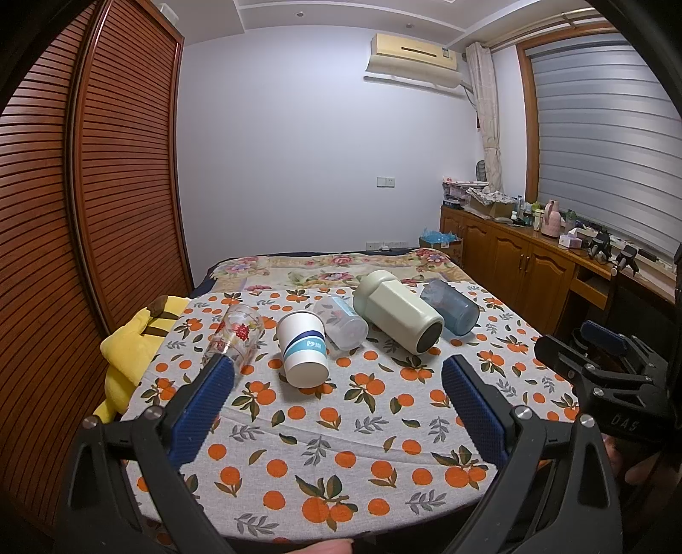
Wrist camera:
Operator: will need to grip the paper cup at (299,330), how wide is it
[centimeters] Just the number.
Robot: 5.5
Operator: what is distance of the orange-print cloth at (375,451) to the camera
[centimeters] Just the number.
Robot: 22.3
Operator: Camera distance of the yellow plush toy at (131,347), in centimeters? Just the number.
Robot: 43.0
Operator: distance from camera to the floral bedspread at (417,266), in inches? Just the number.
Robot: 57.1
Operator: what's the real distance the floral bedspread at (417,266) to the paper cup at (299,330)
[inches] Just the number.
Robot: 49.0
